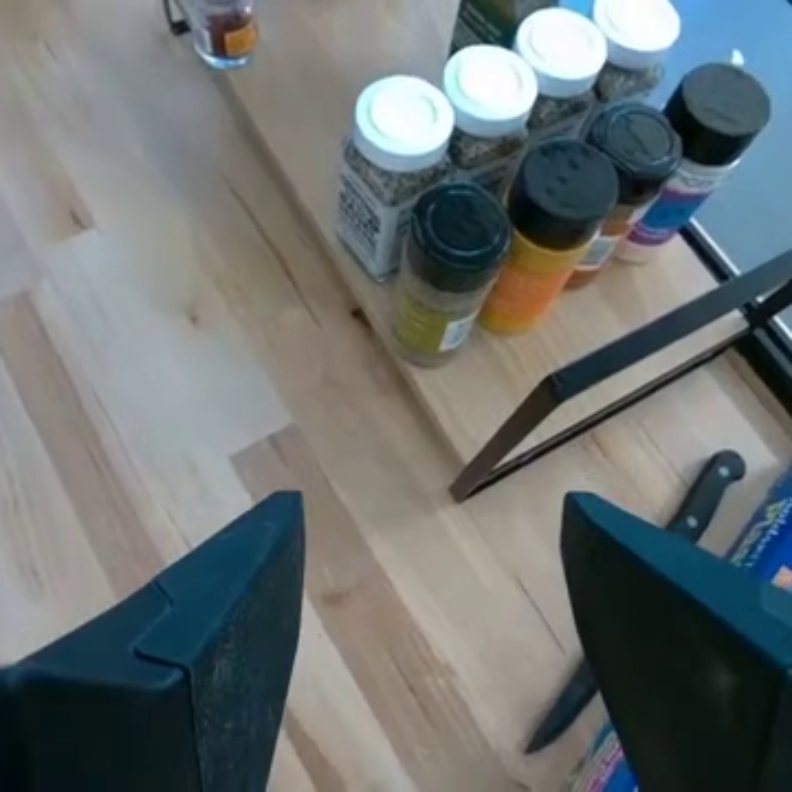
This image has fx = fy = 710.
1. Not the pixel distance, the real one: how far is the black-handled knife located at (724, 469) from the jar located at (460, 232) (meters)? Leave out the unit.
0.242
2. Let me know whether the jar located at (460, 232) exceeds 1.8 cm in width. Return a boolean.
True
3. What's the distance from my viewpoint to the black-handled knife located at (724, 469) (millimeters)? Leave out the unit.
425
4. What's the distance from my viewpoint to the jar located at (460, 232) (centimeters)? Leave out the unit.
30.1
